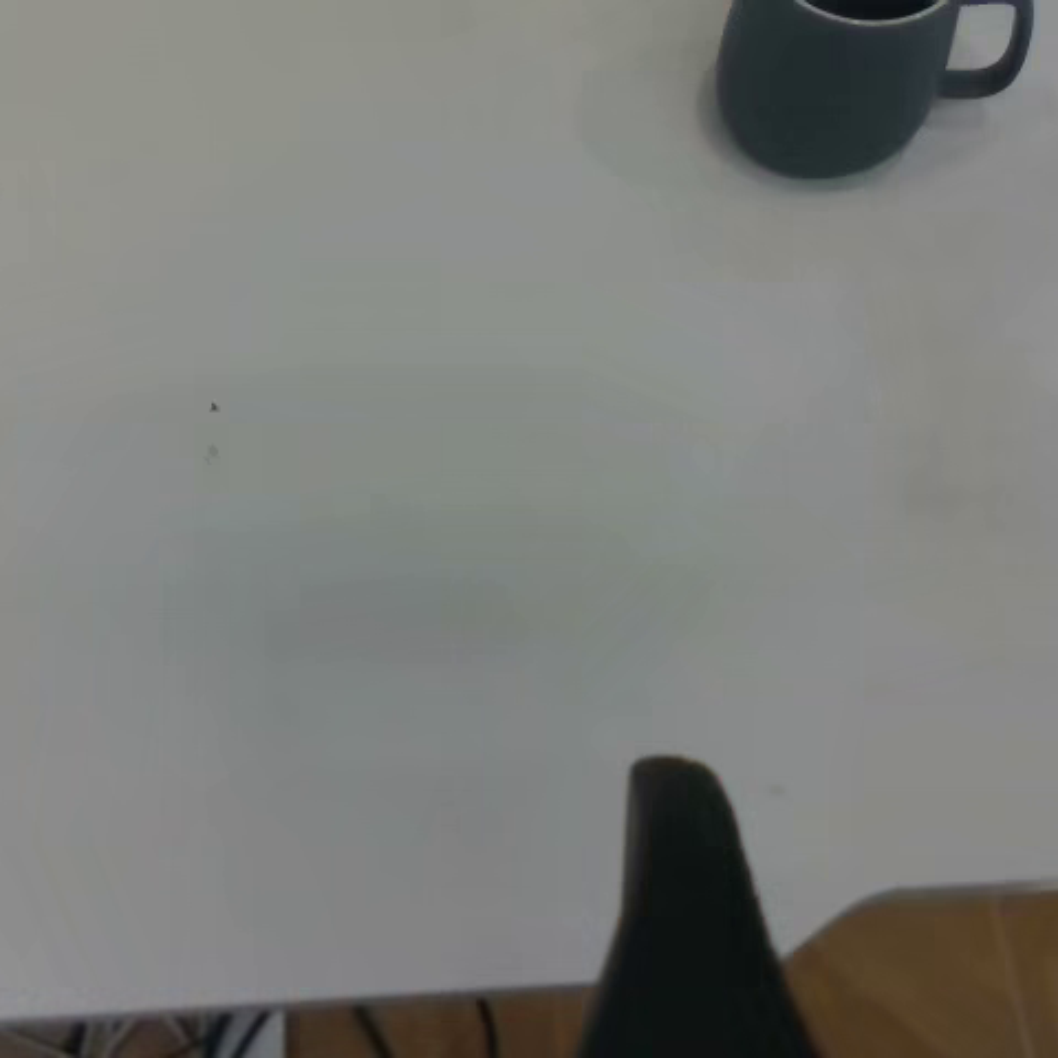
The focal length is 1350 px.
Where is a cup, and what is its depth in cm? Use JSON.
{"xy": [825, 82], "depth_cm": 54.9}
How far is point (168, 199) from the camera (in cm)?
60.7
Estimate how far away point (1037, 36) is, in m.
0.636
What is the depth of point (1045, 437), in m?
0.541
